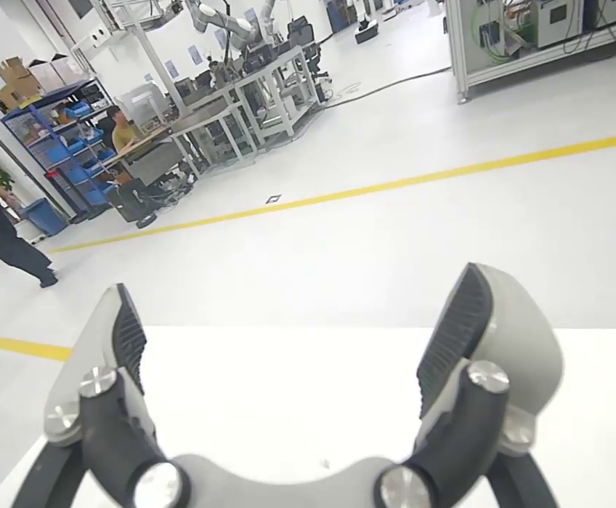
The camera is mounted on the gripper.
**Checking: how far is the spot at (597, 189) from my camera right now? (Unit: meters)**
1.478 m

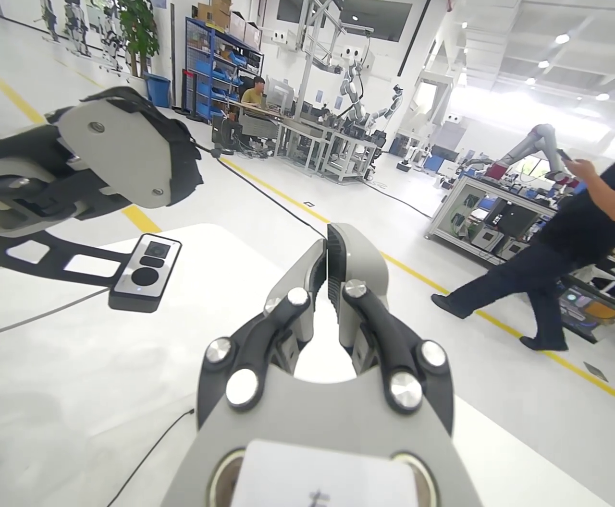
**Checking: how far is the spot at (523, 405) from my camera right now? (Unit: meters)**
1.222 m

